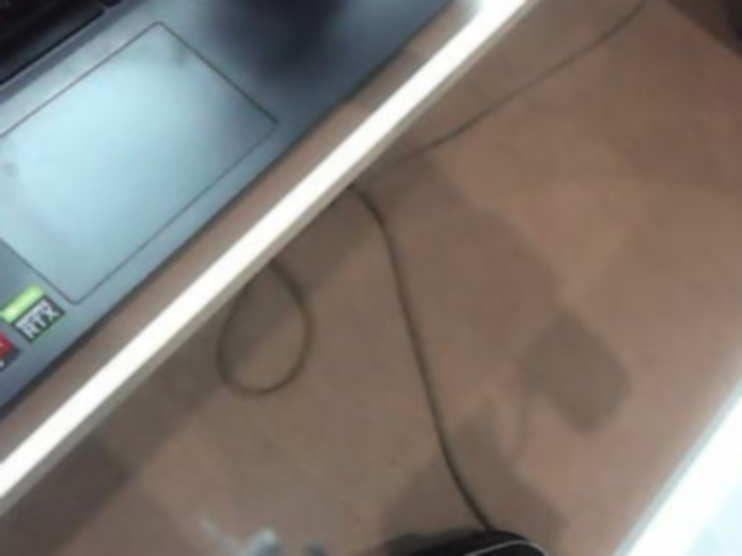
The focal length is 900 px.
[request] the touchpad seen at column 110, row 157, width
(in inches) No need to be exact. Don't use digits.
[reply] three inches
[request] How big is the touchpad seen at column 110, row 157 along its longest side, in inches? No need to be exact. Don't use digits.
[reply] five inches
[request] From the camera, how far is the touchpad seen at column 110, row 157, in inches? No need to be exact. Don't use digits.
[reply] fifteen inches
